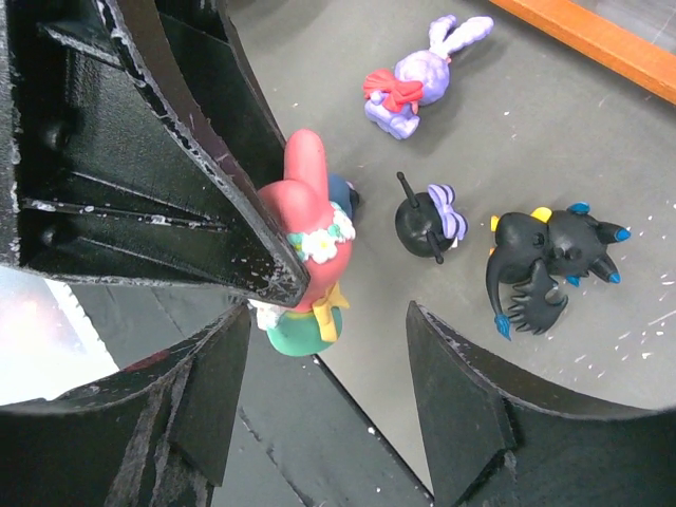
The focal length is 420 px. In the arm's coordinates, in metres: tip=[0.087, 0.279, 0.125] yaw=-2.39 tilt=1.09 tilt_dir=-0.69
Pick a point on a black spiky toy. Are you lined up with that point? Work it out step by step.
Black spiky toy: at (549, 259)
Spot straight below the gripper: (331, 314)
Offset right in the image: about 0.097 m
Offset up in the image: about 0.032 m
Image right, in the arm's axes = (cos(yaw), sin(yaw)) = (cos(-2.39), sin(-2.39)) = (-0.731, -0.683)
Image up, in the arm's axes = (-sin(yaw), cos(yaw)) = (0.683, -0.731)
Move = offset right * image right + offset up * image up = 0.097 * (-0.731, -0.683) + 0.032 * (0.683, -0.731) = (-0.049, -0.090) m
New position = tip + move = (0.087, 0.279) + (-0.049, -0.090) = (0.038, 0.189) m
Length of the move = sqrt((-0.049)^2 + (-0.090)^2) = 0.102 m
Lined up (within 0.02 m)? 0.102 >= 0.02, so no
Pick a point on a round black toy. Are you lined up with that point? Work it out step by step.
Round black toy: at (426, 222)
Spot straight below the gripper: (331, 314)
Offset right in the image: about 0.035 m
Offset up in the image: about 0.051 m
Image right, in the arm's axes = (cos(yaw), sin(yaw)) = (cos(-2.39), sin(-2.39)) = (-0.731, -0.683)
Image up, in the arm's axes = (-sin(yaw), cos(yaw)) = (0.683, -0.731)
Move = offset right * image right + offset up * image up = 0.035 * (-0.731, -0.683) + 0.051 * (0.683, -0.731) = (0.009, -0.061) m
New position = tip + move = (0.087, 0.279) + (0.009, -0.061) = (0.096, 0.218) m
Length of the move = sqrt(0.009^2 + (-0.061)^2) = 0.062 m
Lined up (within 0.02 m)? 0.062 >= 0.02, so no
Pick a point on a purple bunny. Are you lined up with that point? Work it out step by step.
Purple bunny: at (407, 79)
Spot straight below the gripper: (331, 314)
Offset right in the image: about 0.027 m
Offset up in the image: about 0.145 m
Image right, in the arm's axes = (cos(yaw), sin(yaw)) = (cos(-2.39), sin(-2.39)) = (-0.731, -0.683)
Image up, in the arm's axes = (-sin(yaw), cos(yaw)) = (0.683, -0.731)
Move = offset right * image right + offset up * image up = 0.027 * (-0.731, -0.683) + 0.145 * (0.683, -0.731) = (0.079, -0.124) m
New position = tip + move = (0.087, 0.279) + (0.079, -0.124) = (0.166, 0.155) m
Length of the move = sqrt(0.079^2 + (-0.124)^2) = 0.147 m
Lined up (within 0.02 m)? 0.147 >= 0.02, so no
